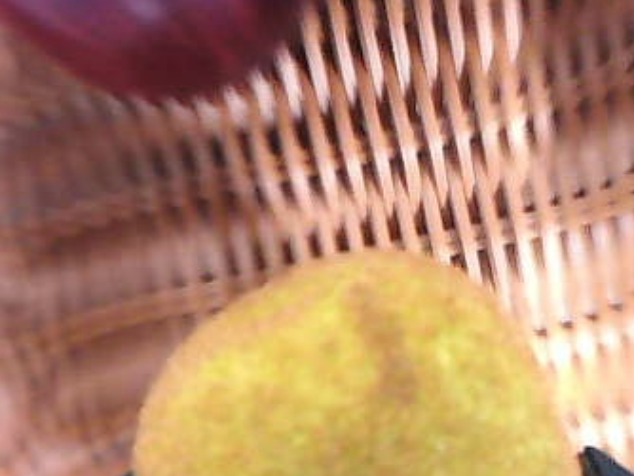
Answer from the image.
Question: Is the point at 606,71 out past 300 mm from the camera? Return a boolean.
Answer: false

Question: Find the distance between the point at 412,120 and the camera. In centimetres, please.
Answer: 17

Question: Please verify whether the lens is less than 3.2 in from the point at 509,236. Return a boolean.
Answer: false

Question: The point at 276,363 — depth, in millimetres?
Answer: 98

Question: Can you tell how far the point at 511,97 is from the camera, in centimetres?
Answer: 17

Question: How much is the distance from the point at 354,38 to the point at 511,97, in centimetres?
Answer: 3

